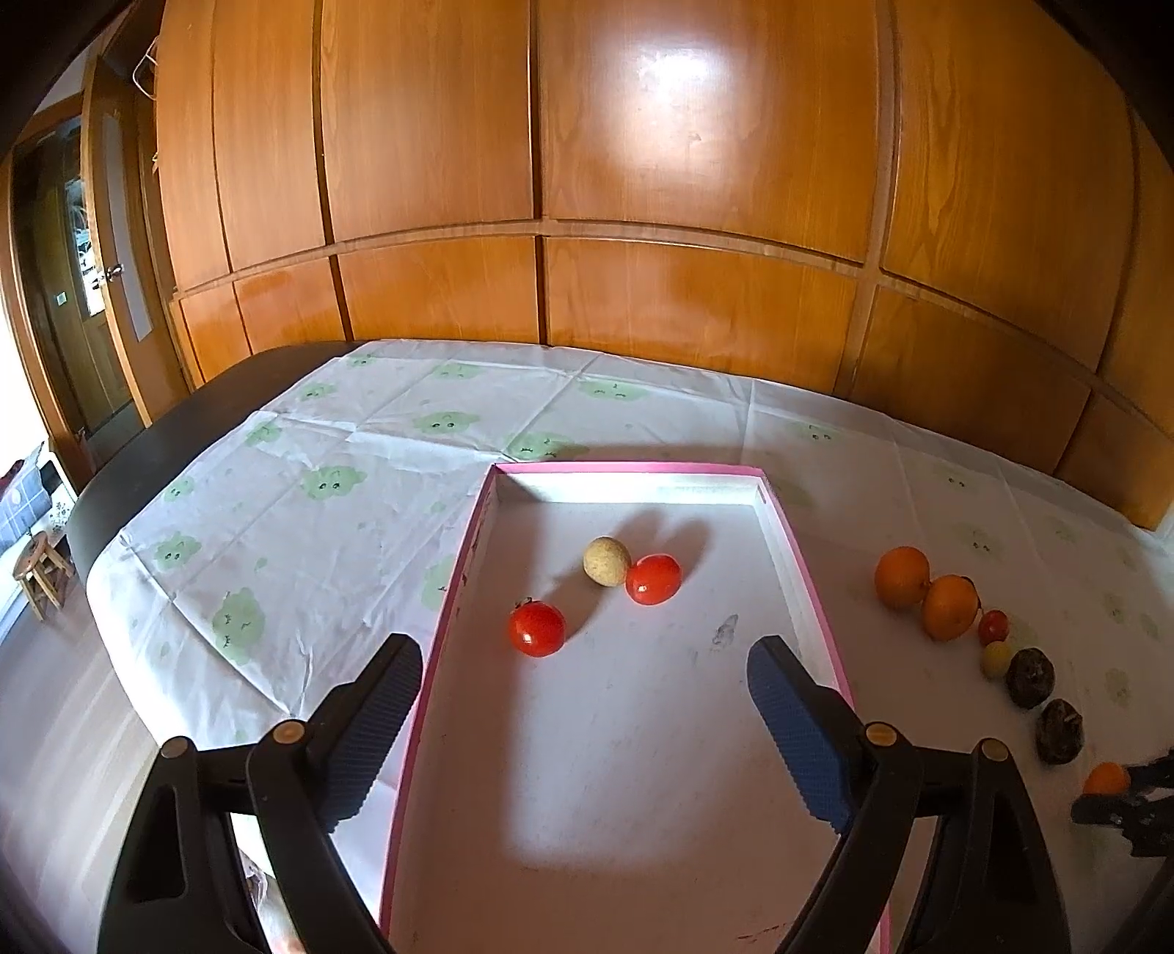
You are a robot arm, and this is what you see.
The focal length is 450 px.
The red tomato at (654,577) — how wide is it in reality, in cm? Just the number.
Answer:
3.0
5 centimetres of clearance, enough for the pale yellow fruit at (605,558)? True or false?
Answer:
true
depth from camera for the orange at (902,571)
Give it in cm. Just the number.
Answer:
22.4
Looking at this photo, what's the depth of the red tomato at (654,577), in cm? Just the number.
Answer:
23.1
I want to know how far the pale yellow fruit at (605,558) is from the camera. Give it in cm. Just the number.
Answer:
24.2
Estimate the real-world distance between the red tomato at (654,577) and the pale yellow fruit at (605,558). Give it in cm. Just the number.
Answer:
2.9
